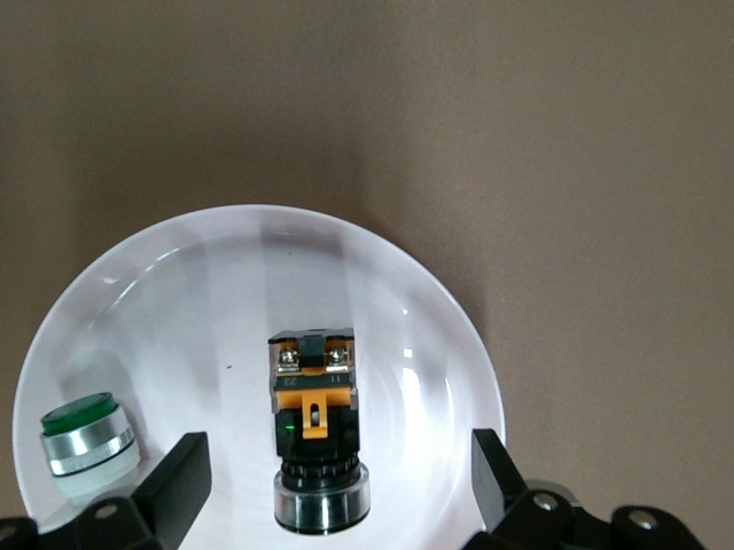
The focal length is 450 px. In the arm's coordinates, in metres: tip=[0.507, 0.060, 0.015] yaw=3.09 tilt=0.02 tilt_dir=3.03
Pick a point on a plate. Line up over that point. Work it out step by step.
Plate: at (164, 325)
Spot straight below the gripper: (340, 438)
Gap right in the picture: about -0.068 m
Gap up in the picture: about 0.040 m
Picture right, in the arm's axes = (cos(yaw), sin(yaw)) = (cos(3.09), sin(3.09)) = (-0.999, 0.052)
Picture up, in the arm's axes = (-sin(yaw), cos(yaw)) = (-0.052, -0.999)
Move = gap right * picture right + gap up * picture up = -0.068 * (-0.999, 0.052) + 0.040 * (-0.052, -0.999) = (0.066, -0.043) m
Target = tip + move = (0.507, 0.060) + (0.066, -0.043) = (0.573, 0.017) m
Distance to move = sqrt(0.066^2 + (-0.043)^2) = 0.079 m
Lined up before moving (within 0.02 m)? 0.079 >= 0.02, so no
